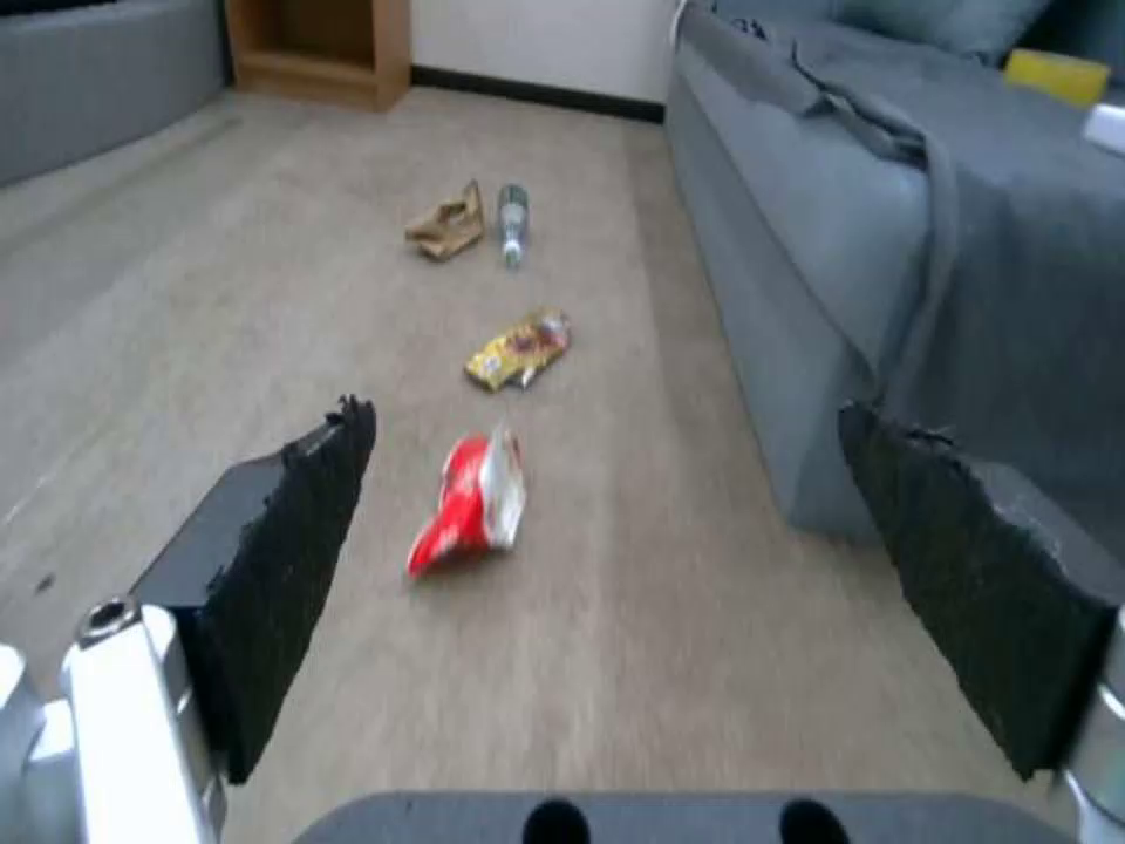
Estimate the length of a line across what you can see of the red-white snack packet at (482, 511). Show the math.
True span ≈ 7.9 cm
Opposite edges: (439, 494), (518, 525)
Apparent span = √((518 - 439)² + (525 - 494)²) = 85 px
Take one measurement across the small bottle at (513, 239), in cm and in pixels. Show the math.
True span ≈ 14.5 cm
Opposite edges: (513, 184), (513, 269)
Apparent span = 269 - 184 = 85 px
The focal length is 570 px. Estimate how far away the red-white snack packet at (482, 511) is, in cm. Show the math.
Depth = focal length · true span / apparent span = 570 · 7.9 / 85 = 53.0 cm
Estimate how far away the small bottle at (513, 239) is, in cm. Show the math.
Depth = focal length · true span / apparent span = 570 · 14.5 / 85 = 97.2 cm
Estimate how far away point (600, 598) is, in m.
0.531
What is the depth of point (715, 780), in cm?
42.7
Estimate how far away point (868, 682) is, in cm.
49.8
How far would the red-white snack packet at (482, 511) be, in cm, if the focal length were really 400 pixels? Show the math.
Depth = focal length · true span / apparent span = 400 · 7.9 / 85 = 37.2 cm
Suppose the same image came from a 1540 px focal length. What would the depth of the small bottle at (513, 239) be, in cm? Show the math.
Depth = focal length · true span / apparent span = 1540 · 14.5 / 85 = 262.7 cm
